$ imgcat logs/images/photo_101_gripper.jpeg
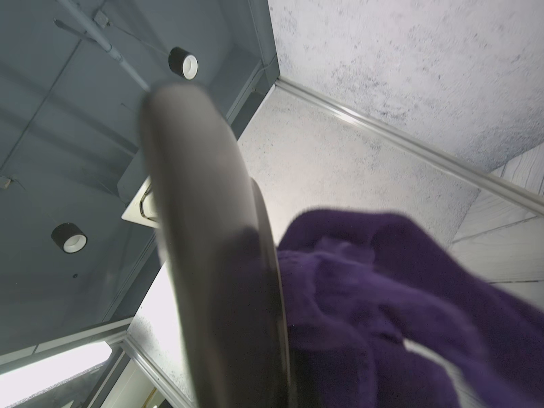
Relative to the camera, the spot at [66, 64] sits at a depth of 1461 mm.
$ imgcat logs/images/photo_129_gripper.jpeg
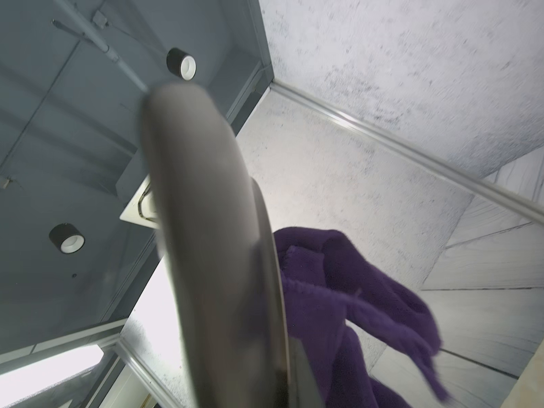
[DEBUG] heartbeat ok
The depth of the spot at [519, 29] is 364 mm.
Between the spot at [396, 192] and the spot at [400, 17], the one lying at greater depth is the spot at [396, 192].
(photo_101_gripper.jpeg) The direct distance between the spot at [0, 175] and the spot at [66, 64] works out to 814 mm.
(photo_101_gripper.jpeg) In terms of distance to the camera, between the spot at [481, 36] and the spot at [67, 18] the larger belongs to the spot at [67, 18].
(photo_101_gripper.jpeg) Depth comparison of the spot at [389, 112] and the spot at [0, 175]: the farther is the spot at [0, 175].
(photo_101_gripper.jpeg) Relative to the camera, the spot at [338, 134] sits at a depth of 731 mm.
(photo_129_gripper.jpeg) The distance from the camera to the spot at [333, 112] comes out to 718 mm.
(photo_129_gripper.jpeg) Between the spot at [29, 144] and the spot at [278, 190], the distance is 1875 mm.
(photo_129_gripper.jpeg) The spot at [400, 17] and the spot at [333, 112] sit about 292 mm from each other.
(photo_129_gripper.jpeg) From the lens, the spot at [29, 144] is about 1471 mm away.
